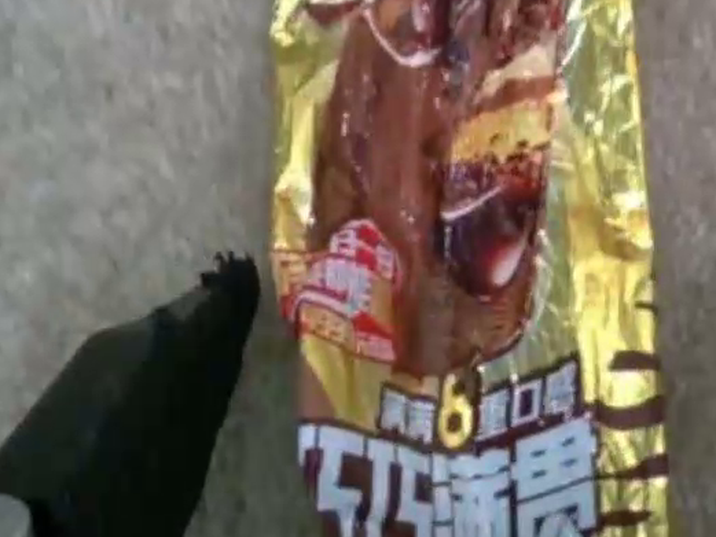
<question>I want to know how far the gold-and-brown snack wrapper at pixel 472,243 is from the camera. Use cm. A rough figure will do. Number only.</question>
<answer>12</answer>
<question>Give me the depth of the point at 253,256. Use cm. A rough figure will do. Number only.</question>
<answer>13</answer>
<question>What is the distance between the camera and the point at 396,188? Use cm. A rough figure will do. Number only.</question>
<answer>12</answer>
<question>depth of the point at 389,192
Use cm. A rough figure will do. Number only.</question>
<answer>12</answer>
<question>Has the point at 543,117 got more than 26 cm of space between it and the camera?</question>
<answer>No</answer>
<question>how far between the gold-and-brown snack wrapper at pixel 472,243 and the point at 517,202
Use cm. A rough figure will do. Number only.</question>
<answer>1</answer>
